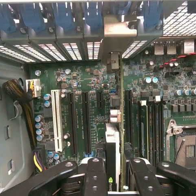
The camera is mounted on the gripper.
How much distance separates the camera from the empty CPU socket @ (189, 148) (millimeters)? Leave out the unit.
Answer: 241
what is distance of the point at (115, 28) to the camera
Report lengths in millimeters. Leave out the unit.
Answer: 119
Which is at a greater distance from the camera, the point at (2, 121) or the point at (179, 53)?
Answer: point at (179, 53)
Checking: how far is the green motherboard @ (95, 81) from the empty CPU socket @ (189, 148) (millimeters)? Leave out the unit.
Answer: 178
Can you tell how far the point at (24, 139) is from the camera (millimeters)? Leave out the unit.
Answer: 213
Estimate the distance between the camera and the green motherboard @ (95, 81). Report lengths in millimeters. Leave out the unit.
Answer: 233
